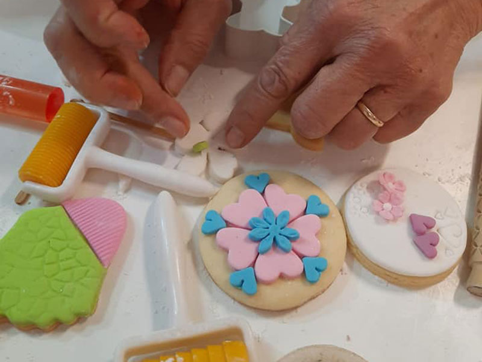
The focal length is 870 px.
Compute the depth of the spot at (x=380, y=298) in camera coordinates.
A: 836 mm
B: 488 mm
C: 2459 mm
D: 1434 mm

B

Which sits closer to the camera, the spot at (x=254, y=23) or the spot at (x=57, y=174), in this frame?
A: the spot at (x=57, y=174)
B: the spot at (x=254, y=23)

A

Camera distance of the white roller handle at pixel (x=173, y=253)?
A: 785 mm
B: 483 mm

B

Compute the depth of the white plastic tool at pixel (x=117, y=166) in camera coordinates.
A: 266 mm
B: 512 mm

B

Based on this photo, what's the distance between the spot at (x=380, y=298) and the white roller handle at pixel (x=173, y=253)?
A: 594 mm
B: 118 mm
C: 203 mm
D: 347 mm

B

